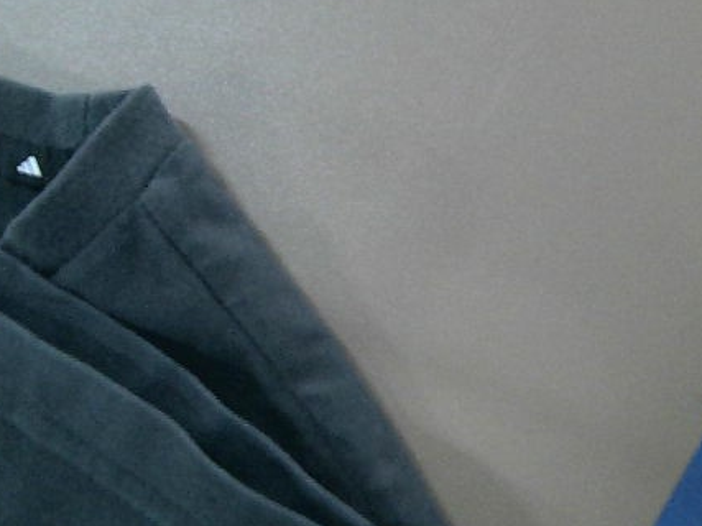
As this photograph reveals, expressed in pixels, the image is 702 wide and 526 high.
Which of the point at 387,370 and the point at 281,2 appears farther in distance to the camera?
the point at 281,2

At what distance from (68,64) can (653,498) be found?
168mm

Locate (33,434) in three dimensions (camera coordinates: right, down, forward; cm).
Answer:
(-7.0, 3.8, 16.8)

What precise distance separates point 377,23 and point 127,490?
12.0 centimetres

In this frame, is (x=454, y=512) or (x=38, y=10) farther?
(x=38, y=10)

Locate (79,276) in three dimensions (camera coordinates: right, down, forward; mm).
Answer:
(-61, 3, 173)

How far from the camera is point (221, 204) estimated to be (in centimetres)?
17.5

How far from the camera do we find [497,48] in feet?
0.581

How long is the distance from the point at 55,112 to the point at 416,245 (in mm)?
91

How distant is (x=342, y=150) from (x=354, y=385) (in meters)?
0.054

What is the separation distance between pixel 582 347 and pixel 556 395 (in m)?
0.012

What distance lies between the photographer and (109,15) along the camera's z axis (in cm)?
19.2

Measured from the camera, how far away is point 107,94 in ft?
0.590

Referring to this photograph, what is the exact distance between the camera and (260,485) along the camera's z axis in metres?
0.159

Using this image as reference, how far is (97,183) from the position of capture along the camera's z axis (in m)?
0.173

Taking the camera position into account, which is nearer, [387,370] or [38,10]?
[387,370]

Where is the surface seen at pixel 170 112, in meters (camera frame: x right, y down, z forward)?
(-0.043, -0.036, 0.185)

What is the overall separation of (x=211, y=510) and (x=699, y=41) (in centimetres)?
14.9

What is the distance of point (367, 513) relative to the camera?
15.9 cm

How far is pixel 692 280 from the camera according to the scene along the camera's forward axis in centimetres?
16.1

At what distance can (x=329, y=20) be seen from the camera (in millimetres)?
184
